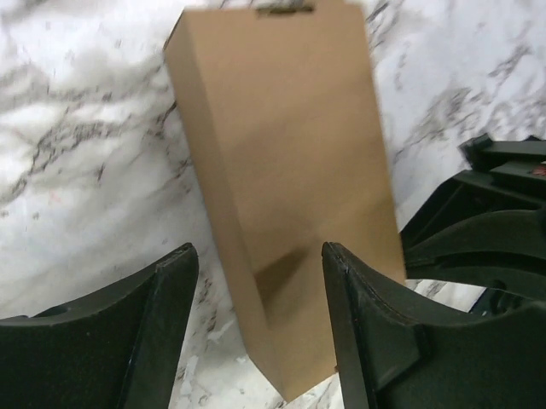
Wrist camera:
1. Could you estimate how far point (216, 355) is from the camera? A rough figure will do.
~0.20 metres
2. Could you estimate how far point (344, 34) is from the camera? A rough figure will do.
~0.16 metres
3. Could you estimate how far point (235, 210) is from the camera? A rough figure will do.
~0.14 metres
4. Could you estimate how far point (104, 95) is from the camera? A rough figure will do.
~0.16 metres
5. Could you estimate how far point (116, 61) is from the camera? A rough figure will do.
~0.16 metres
